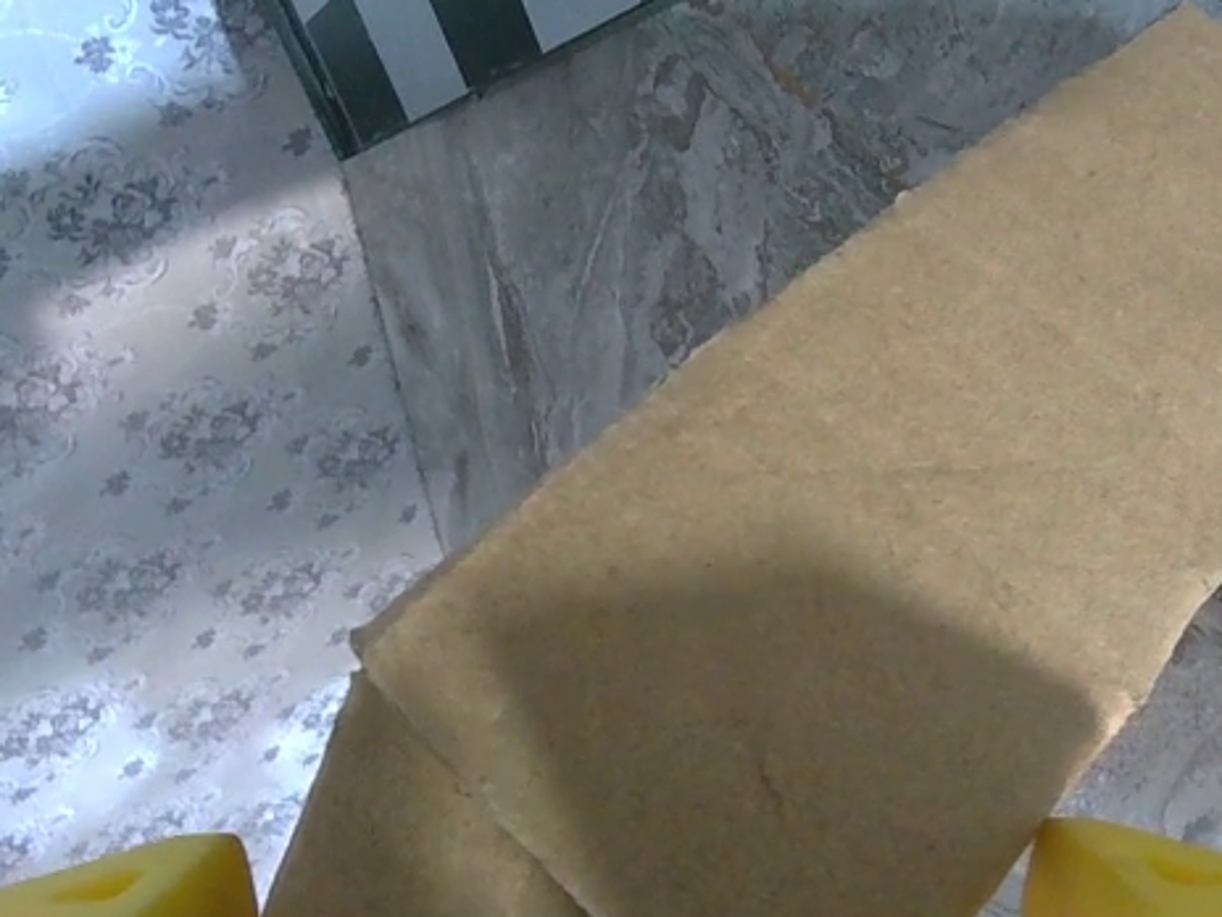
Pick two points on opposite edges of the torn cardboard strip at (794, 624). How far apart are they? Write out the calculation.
True size ≈ 5.1 cm
Edge pixels: (575, 460), (1045, 812)
Size in pixels = √((1045 - 575)² + (812 - 460)²) = 587 px
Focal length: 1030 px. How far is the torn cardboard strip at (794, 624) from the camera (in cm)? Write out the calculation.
Depth = focal length × true size / size in pixels = 1030 × 5.1 / 587 = 8.9 cm
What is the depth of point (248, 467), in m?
0.509
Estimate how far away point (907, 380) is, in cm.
10.2
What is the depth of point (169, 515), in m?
0.491
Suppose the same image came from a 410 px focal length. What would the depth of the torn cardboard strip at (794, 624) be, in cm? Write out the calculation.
Depth = focal length × true size / size in pixels = 410 × 5.1 / 587 = 3.6 cm
